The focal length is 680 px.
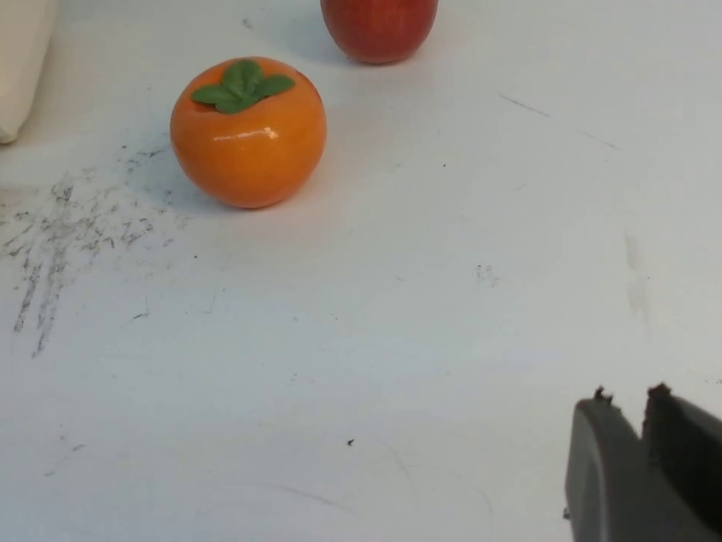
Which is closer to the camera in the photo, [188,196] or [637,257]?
[637,257]

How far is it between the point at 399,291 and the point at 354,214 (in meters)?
0.066

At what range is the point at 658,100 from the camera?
16.77 inches

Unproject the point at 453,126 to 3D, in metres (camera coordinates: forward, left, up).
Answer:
(0.425, -0.057, 0.089)

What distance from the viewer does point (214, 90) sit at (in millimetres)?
360

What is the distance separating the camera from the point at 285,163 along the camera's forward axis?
0.357 m

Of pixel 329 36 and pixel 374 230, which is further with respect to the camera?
pixel 329 36

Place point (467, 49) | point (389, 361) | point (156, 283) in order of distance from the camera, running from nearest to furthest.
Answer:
point (389, 361), point (156, 283), point (467, 49)

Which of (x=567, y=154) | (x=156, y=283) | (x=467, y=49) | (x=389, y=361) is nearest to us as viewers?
(x=389, y=361)

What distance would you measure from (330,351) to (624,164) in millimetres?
201

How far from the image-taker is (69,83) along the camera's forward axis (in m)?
0.514

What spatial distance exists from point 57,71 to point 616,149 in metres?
0.414

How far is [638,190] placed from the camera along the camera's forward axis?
0.364 metres

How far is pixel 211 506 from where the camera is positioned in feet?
0.825

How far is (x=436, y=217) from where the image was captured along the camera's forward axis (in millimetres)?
363

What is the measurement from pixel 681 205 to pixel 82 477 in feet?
1.008

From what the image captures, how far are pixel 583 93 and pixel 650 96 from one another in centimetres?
4.0

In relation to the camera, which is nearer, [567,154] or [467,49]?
[567,154]

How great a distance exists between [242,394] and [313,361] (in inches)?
1.31

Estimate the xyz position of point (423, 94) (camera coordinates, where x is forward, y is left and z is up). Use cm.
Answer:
(45.7, -4.1, 11.8)

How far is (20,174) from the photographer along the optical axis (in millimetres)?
429

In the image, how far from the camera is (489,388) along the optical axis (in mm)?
280

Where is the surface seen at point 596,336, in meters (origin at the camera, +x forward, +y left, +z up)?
(0.295, -0.101, -0.028)
